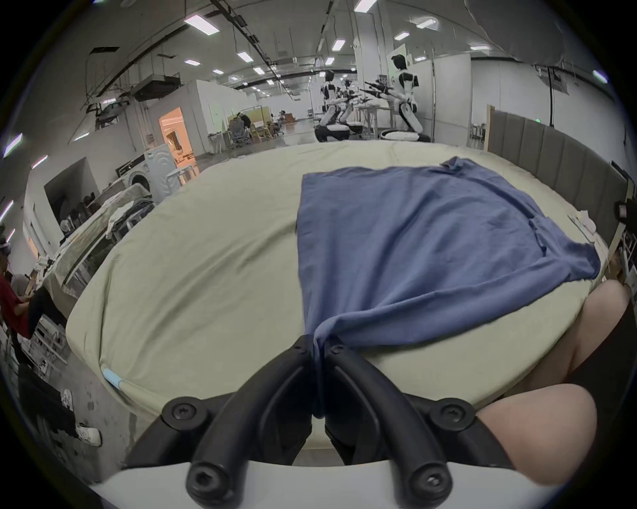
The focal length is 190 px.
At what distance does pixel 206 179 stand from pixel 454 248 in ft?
2.946

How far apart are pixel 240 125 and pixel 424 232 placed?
7.248 metres

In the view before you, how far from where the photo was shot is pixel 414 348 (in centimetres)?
12.7

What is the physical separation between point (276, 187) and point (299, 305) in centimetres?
34.0

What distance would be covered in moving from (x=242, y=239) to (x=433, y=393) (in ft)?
0.986

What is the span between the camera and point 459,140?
79.49 inches

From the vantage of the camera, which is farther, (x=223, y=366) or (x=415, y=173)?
(x=415, y=173)

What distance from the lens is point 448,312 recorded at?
0.450ft

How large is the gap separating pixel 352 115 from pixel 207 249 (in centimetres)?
574.1

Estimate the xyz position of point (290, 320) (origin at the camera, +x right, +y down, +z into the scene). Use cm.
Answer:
(-2.6, 6.1, 16.8)

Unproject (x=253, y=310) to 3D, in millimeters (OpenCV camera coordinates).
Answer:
(-66, 56, 180)

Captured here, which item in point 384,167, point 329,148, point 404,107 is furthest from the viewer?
point 404,107

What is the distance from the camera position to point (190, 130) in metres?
4.825

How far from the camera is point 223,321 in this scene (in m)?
0.172

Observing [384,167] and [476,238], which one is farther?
[384,167]

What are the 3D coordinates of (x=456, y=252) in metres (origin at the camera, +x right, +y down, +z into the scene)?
(0.167, -0.004, 0.189)

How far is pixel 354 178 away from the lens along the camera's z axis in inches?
16.13

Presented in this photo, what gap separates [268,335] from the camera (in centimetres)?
15.8

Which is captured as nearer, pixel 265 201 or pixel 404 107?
pixel 265 201

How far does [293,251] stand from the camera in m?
0.240

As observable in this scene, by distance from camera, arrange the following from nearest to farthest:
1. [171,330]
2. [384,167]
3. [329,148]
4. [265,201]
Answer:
[171,330] → [265,201] → [384,167] → [329,148]

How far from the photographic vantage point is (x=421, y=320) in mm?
137

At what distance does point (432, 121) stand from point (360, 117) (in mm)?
2453
